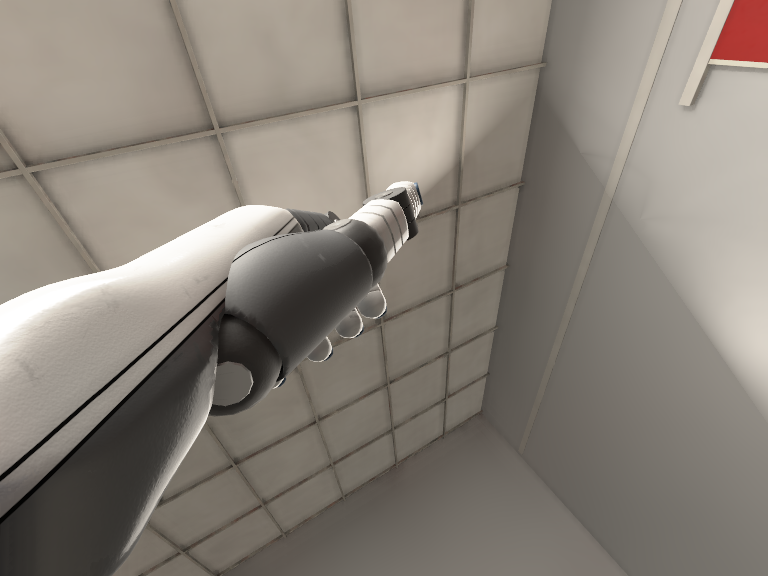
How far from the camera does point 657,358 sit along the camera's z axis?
72.86 inches

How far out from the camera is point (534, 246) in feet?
7.552

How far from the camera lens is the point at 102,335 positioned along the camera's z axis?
0.237 ft

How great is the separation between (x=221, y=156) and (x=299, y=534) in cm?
308.9

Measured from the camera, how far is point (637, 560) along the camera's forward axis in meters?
2.529

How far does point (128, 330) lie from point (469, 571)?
3.525 metres

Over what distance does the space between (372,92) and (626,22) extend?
3.464 ft

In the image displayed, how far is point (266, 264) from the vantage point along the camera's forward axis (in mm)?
110

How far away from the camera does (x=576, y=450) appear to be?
8.762ft

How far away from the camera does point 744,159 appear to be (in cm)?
128.8

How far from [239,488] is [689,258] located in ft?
9.345

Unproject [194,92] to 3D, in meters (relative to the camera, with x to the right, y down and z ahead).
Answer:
(-0.621, -0.640, 1.178)

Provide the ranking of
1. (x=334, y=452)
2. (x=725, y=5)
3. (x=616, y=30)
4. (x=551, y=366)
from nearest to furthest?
(x=725, y=5) < (x=616, y=30) < (x=551, y=366) < (x=334, y=452)

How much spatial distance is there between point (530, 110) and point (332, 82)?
3.802ft

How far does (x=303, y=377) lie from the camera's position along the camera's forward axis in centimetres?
210.0

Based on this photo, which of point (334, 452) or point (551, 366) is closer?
point (551, 366)

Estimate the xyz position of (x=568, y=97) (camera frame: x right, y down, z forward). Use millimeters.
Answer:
(903, -932, 1760)

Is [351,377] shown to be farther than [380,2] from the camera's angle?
Yes

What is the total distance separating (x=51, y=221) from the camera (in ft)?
3.829

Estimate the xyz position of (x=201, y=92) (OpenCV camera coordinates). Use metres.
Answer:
(-0.590, -0.632, 1.163)

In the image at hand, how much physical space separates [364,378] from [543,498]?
204.3 centimetres

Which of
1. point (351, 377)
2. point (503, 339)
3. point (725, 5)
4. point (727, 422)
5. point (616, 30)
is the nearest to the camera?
point (725, 5)

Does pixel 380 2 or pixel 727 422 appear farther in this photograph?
pixel 727 422
